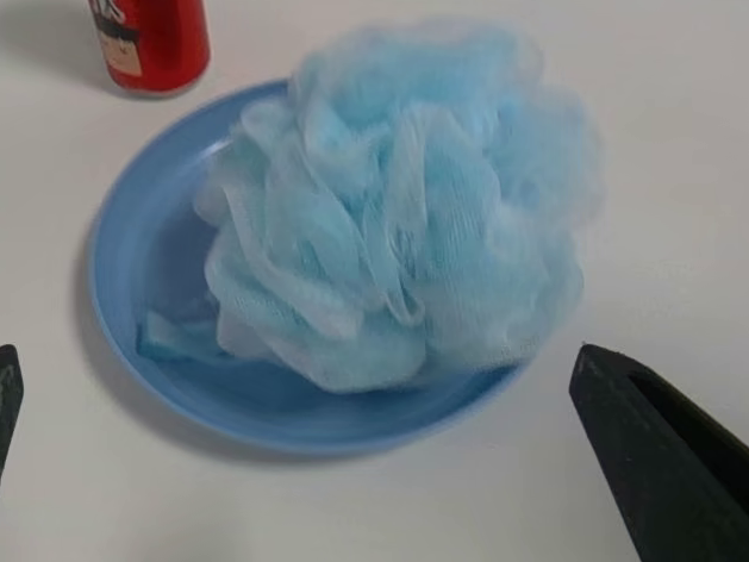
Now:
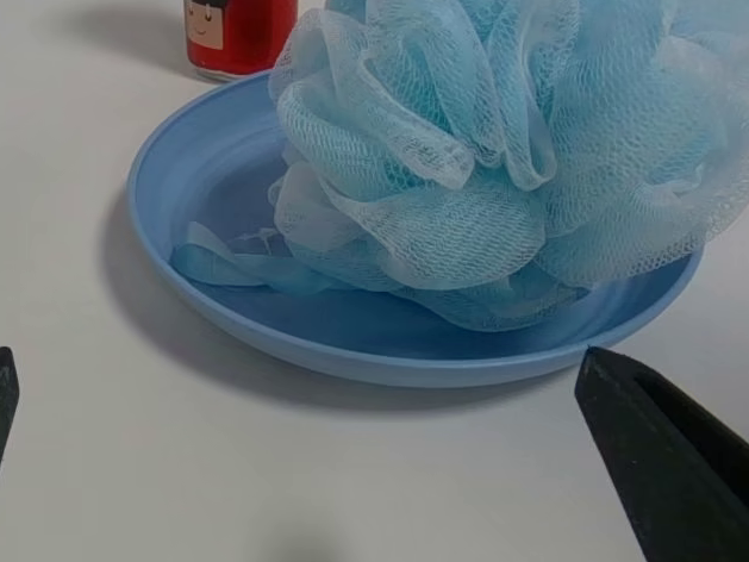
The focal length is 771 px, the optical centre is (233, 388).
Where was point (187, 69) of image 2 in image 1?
[109, 86]
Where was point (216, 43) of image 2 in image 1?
[134, 70]
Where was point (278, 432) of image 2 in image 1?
[246, 492]
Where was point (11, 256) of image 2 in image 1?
[1, 343]
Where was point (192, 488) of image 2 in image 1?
[190, 552]
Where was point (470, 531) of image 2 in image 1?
[394, 558]
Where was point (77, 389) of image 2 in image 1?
[86, 474]
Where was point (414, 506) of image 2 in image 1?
[353, 543]
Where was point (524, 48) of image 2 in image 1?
[389, 233]
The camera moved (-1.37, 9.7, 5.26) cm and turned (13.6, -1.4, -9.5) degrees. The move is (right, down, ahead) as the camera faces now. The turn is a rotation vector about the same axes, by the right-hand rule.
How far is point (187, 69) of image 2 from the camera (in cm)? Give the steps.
Match in image 1: (109, 86)
Lens distortion: small
With the camera's turn undone = (109, 86) rotated by (-13.6, 1.4, 9.5) degrees = (169, 269)
Disparity in y = 269 - 69 = 200 px
Pixels from centre = 269 - 388 = -119 px
Depth = (focal length × move down - pixels from centre × move ahead) / disparity = (771 × 9.7 - (-119) × 5.26) / 200 = (7478.7 - (-625.94)) / 200 = 8104.64 / 200 = 40.5 cm
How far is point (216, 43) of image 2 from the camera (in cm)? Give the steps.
Match in image 1: (134, 70)
Lens distortion: small
With the camera's turn undone = (134, 70) rotated by (-13.6, 1.4, 9.5) degrees = (195, 259)
Disparity in y = 259 - 43 = 216 px
Pixels from centre = 259 - 388 = -129 px
Depth = (focal length × move down - pixels from centre × move ahead) / disparity = (771 × 9.7 - (-129) × 5.26) / 216 = (7478.7 - (-678.54)) / 216 = 8157.24 / 216 = 37.8 cm
